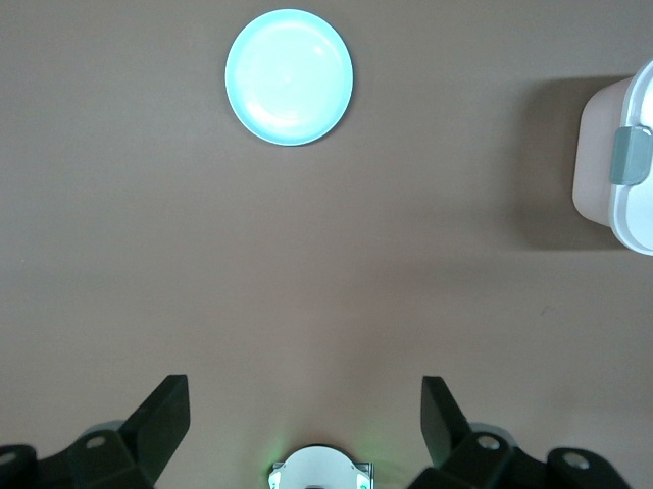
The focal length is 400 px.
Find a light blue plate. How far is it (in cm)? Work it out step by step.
Pixel: (291, 76)
Endpoints: (225, 77), (352, 77)
Apparent size = 352 − 225 = 127 px
Real size ≈ 18.4 cm
Distance from the camera = focal length × real size / apparent size = 400 × 18.4 / 127 = 58.0 cm
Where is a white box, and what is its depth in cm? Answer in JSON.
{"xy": [624, 153], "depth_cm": 44.5}
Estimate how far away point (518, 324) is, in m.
0.660
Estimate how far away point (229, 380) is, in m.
0.703
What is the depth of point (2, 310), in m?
0.688
